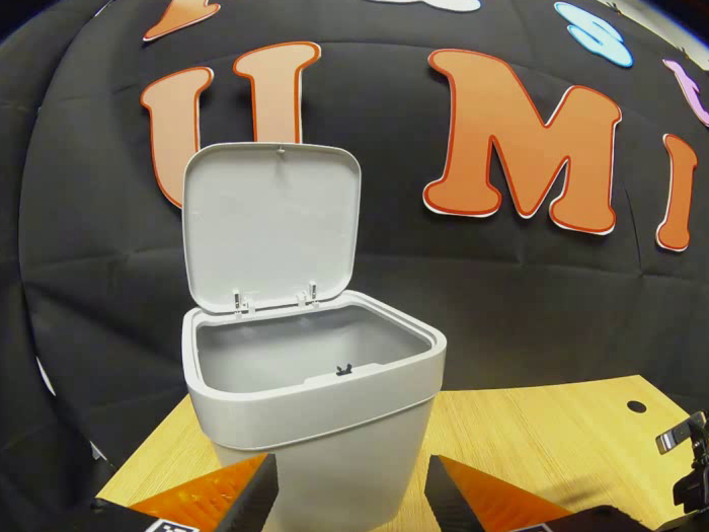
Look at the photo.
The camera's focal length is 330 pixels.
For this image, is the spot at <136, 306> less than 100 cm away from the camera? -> yes
